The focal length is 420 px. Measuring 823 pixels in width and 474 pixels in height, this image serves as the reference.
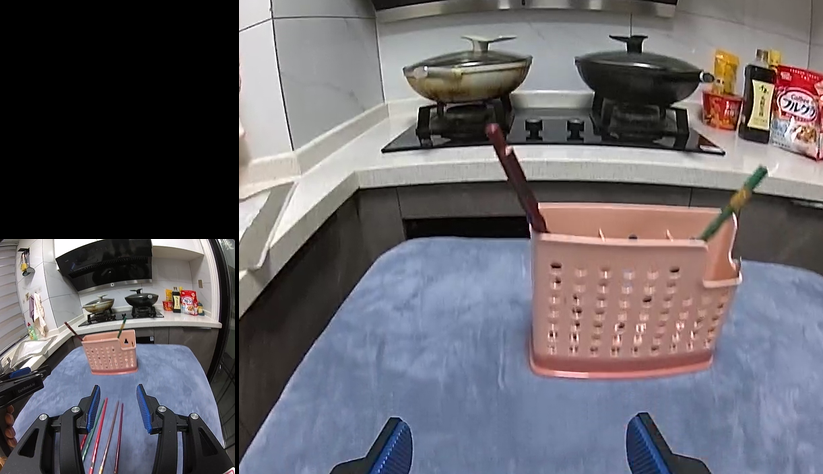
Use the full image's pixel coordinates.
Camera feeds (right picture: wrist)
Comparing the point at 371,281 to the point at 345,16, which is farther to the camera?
the point at 345,16

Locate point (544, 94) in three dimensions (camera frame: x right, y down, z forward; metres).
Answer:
(0.044, -0.456, 1.265)

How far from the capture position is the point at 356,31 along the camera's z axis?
1.030 meters

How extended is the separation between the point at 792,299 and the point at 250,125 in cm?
104.7

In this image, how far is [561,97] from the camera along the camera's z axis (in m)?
1.260

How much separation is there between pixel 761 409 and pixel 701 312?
0.380 ft

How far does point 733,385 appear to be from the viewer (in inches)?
13.86

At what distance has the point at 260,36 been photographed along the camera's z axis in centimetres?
64.6

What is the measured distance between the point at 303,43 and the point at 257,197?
37.4 cm

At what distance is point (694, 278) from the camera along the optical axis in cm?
31.8

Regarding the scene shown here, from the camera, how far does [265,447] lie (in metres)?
0.277

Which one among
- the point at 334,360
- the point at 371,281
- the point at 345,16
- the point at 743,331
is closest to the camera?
the point at 334,360

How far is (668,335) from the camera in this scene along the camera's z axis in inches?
13.64

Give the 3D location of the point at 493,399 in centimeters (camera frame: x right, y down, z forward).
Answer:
(-3.2, 14.2, 34.2)

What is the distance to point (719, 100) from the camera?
109.2 centimetres

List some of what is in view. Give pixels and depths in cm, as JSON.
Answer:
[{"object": "blue mat", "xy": [448, 361], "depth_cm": 38.6}, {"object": "green chopstick", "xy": [731, 206], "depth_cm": 28.4}, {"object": "dark red chopstick", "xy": [516, 179], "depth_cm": 26.9}, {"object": "pink perforated utensil basket", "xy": [627, 307], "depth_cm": 32.9}]

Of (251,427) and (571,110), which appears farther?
(571,110)

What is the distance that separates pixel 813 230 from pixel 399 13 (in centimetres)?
127.4
